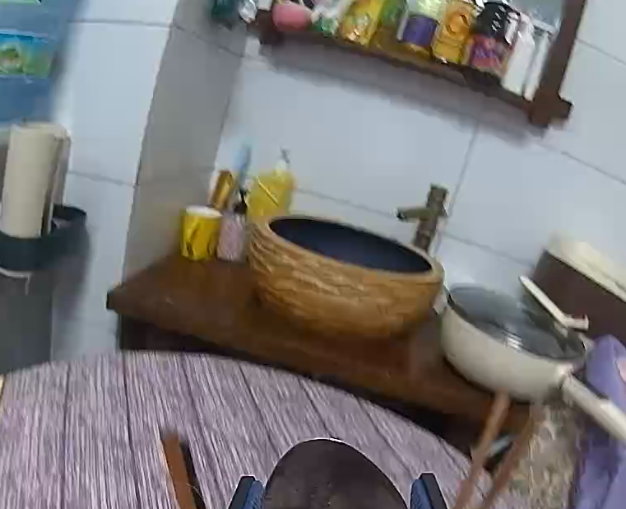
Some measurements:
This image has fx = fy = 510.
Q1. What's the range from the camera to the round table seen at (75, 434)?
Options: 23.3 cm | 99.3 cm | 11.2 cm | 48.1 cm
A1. 48.1 cm

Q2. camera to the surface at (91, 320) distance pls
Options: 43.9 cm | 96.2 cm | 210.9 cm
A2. 96.2 cm

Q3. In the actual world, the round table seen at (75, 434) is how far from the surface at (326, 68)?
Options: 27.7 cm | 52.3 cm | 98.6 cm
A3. 98.6 cm

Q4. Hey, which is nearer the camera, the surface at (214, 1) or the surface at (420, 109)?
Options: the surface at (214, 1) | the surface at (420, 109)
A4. the surface at (214, 1)

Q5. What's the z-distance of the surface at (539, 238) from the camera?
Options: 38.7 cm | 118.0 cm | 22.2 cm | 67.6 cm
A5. 118.0 cm

